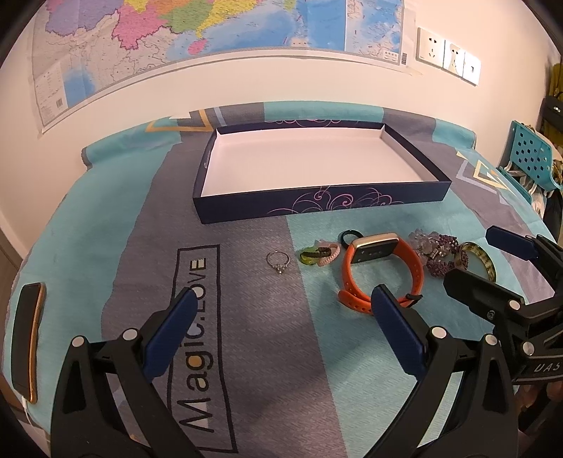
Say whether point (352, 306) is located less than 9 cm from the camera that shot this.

No.

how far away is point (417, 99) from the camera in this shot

Approximately 37.5 cm.

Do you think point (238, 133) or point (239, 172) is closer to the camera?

Point (239, 172).

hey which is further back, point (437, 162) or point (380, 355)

Point (437, 162).

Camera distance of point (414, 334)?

Approximately 6.5 cm.

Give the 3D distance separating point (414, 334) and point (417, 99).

Approximately 53.8 cm.

